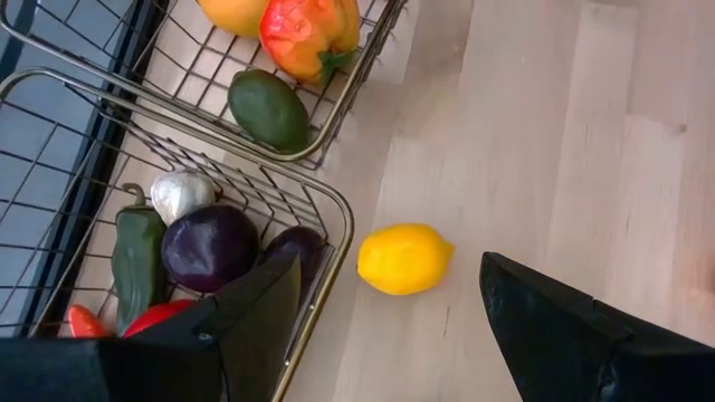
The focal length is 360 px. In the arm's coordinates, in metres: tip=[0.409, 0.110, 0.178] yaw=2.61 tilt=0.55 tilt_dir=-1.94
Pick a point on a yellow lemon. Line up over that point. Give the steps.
Yellow lemon: at (404, 257)
Where the gripper would land: (397, 273)
Offset right in the picture: about 0.006 m
Offset up in the picture: about 0.010 m
Picture right, in the arm's axes = (cos(yaw), sin(yaw)) = (cos(2.61), sin(2.61)) = (-0.862, 0.507)
Picture up, in the arm's axes = (-sin(yaw), cos(yaw)) = (-0.507, -0.862)
Move = offset right * picture right + offset up * picture up = 0.006 * (-0.862, 0.507) + 0.010 * (-0.507, -0.862) = (-0.010, -0.006) m
New position = tip + move = (0.409, 0.110) + (-0.010, -0.006) = (0.399, 0.104) m
Distance to move = sqrt((-0.010)^2 + (-0.006)^2) = 0.012 m
Lined up to begin with (within 0.02 m)? 0.012 < 0.02, so yes
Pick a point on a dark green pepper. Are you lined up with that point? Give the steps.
Dark green pepper: at (137, 257)
Where the gripper would land: (397, 273)
Offset right in the picture: about -0.196 m
Offset up in the picture: about 0.012 m
Picture right, in the arm's axes = (cos(yaw), sin(yaw)) = (cos(2.61), sin(2.61)) = (-0.862, 0.507)
Picture up, in the arm's axes = (-sin(yaw), cos(yaw)) = (-0.507, -0.862)
Move = offset right * picture right + offset up * picture up = -0.196 * (-0.862, 0.507) + 0.012 * (-0.507, -0.862) = (0.163, -0.110) m
New position = tip + move = (0.409, 0.110) + (0.163, -0.110) = (0.572, 0.000) m
Distance to move = sqrt(0.163^2 + (-0.110)^2) = 0.197 m
Lined up (within 0.02 m)? 0.197 >= 0.02, so no
